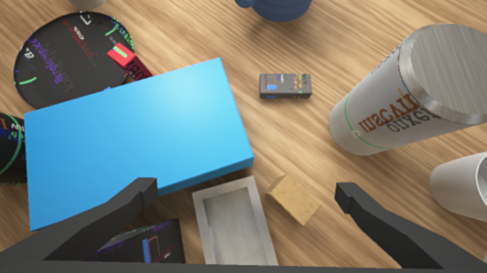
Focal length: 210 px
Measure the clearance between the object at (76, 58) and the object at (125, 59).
approximately 0.6cm
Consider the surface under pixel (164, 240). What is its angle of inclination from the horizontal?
approximately 90 degrees
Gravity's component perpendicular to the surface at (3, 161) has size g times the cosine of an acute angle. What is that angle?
approximately 90 degrees
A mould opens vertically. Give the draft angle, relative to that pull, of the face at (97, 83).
approximately 90 degrees
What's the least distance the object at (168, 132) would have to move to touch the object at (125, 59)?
approximately 2.1cm
